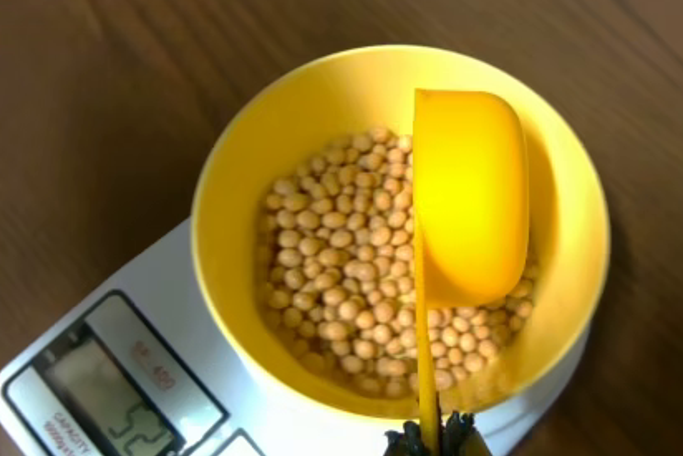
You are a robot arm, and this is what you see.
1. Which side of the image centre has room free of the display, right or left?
Right
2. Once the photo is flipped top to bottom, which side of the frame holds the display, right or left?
Left
